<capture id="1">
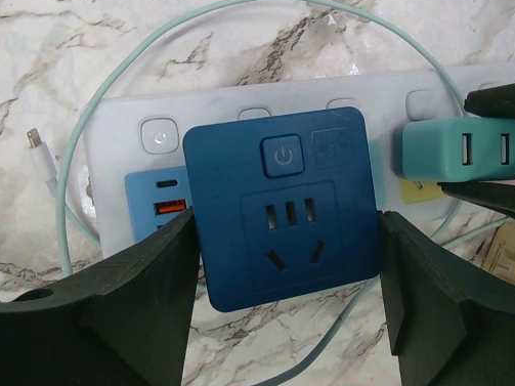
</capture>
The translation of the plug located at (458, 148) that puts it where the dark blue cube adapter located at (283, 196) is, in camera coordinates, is 6.6 cm left, 1.6 cm down and 2.9 cm back.
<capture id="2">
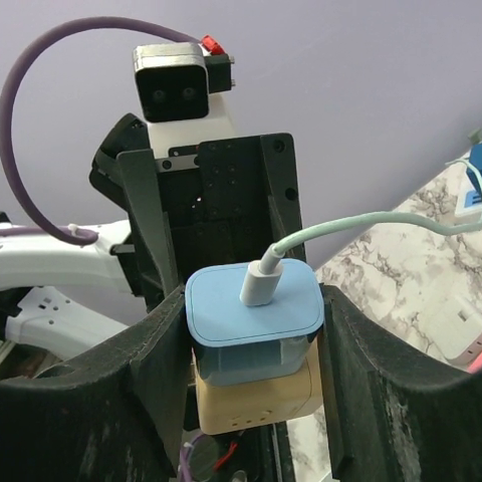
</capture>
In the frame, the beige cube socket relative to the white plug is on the left.
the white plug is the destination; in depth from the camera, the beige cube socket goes farther
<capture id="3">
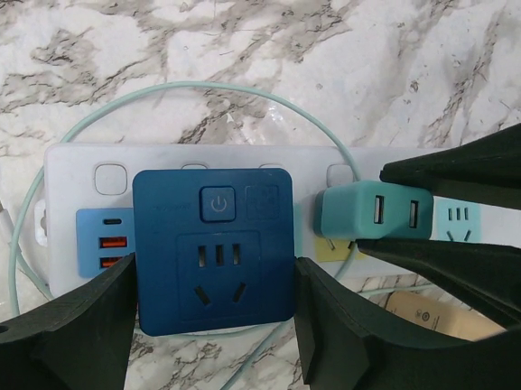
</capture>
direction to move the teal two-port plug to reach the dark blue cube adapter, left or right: left
